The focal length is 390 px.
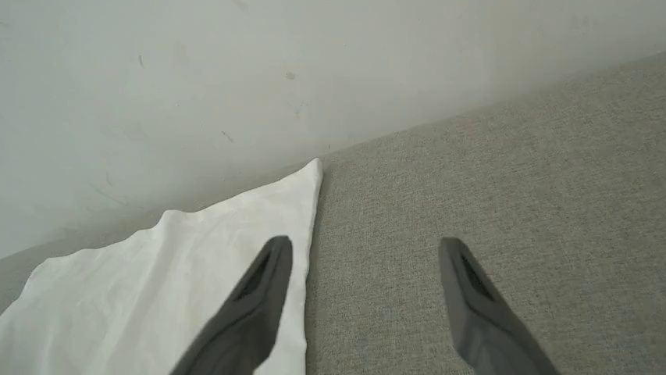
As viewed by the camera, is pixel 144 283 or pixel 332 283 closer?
pixel 332 283

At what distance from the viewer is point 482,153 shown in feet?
0.97

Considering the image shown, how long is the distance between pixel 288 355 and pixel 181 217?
0.23 m

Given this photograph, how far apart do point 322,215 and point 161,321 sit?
0.15 meters

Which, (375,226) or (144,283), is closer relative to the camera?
(375,226)

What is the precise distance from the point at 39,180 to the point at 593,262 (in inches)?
29.68

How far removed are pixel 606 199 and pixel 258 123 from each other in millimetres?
409

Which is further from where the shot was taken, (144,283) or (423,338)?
(144,283)

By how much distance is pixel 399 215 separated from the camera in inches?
11.11

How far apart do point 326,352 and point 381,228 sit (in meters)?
0.10

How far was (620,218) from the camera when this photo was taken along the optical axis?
208 millimetres

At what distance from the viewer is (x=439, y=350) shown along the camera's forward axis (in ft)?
0.65

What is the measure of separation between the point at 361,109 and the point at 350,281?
285 mm

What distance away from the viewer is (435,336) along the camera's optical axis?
0.20m

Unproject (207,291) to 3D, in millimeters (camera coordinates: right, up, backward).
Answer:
(-98, -82, -309)

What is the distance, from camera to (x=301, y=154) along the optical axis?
0.55m

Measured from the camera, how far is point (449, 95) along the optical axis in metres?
0.46

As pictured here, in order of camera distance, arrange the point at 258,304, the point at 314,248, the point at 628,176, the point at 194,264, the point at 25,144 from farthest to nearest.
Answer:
the point at 25,144 → the point at 194,264 → the point at 314,248 → the point at 628,176 → the point at 258,304

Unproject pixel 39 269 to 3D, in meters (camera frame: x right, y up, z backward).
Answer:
(-0.355, -0.099, -0.486)

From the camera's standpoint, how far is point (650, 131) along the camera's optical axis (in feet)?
0.80

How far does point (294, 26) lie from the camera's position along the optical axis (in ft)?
1.39

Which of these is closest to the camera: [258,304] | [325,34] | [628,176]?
[258,304]

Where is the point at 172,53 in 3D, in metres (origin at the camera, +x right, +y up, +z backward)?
(-0.183, 0.153, -0.460)
